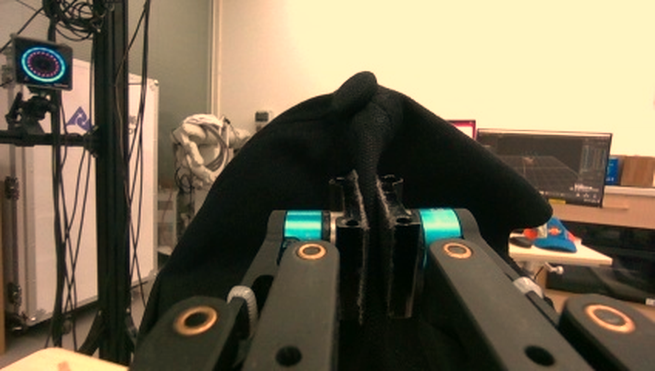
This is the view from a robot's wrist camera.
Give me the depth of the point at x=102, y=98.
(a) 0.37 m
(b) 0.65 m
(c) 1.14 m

(c)

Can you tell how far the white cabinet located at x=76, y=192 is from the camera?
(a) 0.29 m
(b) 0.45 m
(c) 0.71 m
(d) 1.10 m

(d)

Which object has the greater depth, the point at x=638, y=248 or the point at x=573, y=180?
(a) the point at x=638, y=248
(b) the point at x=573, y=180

(a)

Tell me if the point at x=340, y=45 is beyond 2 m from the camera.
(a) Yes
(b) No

(a)

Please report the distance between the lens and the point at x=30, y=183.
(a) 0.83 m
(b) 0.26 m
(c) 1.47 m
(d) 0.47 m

(c)

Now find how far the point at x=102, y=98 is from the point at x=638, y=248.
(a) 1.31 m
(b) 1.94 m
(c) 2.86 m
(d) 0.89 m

(c)

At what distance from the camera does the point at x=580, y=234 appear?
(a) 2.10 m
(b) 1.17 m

(a)

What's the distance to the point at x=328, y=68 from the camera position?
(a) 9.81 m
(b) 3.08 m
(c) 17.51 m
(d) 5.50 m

(b)

